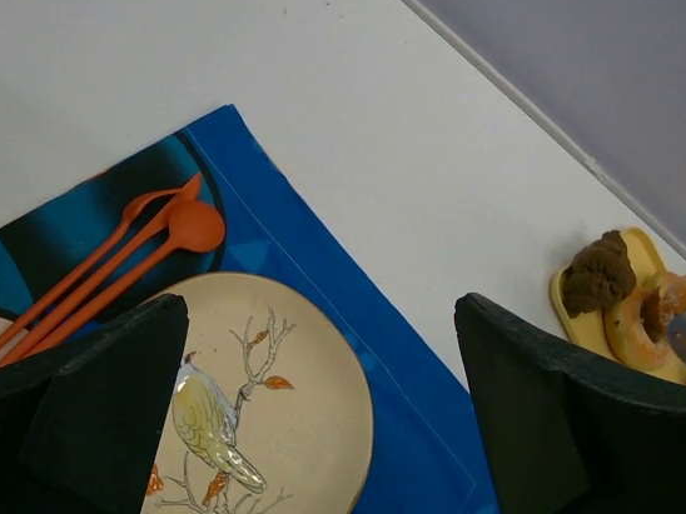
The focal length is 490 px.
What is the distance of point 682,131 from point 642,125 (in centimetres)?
4.3

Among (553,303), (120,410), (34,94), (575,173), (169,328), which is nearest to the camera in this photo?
(120,410)

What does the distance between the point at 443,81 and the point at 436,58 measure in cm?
3.1

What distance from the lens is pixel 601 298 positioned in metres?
0.51

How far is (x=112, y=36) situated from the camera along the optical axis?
0.37 m

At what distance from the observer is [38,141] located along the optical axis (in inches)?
12.71

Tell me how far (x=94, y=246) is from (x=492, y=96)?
46.5 cm

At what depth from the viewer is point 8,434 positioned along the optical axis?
0.07m

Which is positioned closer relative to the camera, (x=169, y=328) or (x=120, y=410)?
(x=120, y=410)

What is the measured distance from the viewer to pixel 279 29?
0.45 m

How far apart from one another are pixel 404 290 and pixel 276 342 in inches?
5.23

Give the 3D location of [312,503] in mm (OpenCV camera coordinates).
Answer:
(-20, 163, 324)

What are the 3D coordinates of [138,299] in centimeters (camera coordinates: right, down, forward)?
(-13.4, 2.8, 31.9)

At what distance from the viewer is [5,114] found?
31.8 cm

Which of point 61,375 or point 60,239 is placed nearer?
point 61,375

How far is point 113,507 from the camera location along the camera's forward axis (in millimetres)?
102

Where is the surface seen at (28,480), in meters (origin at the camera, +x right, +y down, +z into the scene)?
(-0.048, 0.034, 0.074)

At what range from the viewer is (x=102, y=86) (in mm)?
355

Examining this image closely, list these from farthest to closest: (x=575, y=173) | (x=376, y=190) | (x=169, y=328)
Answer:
1. (x=575, y=173)
2. (x=376, y=190)
3. (x=169, y=328)

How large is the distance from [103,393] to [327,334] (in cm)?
26.6

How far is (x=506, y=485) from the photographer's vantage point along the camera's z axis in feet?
0.37

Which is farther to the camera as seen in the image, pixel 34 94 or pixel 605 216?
pixel 605 216
